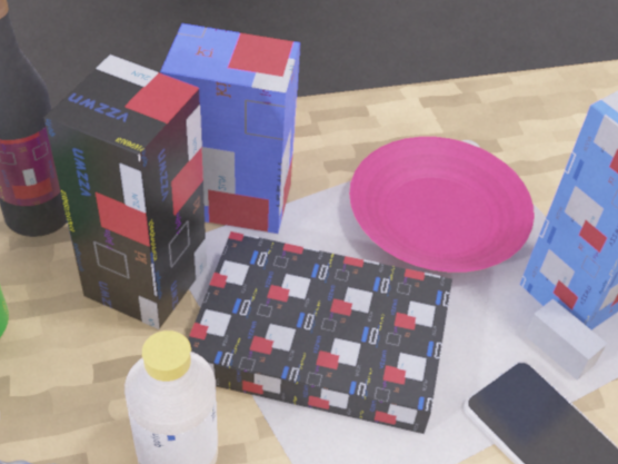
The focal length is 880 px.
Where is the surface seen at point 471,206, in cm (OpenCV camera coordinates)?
(15.6, -2.5, 83.8)

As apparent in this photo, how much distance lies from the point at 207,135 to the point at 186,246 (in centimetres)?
9.4

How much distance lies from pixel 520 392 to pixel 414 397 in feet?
0.32

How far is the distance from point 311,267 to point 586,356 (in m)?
0.23

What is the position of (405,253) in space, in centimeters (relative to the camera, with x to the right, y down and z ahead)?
(8.6, 1.9, 77.7)

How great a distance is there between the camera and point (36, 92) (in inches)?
27.21

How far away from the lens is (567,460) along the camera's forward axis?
0.66 m

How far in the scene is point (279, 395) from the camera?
26.81 inches

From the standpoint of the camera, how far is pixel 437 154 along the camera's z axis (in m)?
0.87

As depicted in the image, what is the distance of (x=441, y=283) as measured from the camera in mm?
735

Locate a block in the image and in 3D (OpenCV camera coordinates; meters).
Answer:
(565, 339), at (0.209, 0.088, 0.705)

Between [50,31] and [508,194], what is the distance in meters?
1.95

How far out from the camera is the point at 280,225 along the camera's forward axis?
31.90 inches

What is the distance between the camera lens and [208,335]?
0.69 metres

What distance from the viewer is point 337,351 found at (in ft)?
2.24
